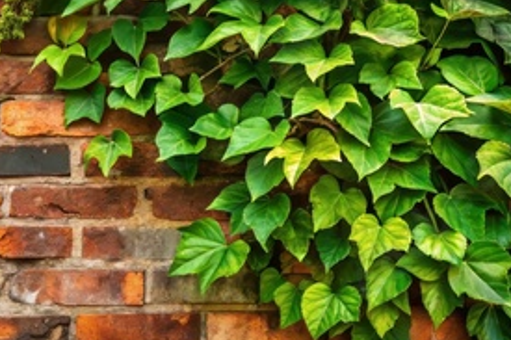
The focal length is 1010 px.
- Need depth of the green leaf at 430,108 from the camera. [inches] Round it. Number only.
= 61
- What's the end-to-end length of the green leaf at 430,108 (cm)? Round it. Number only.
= 11
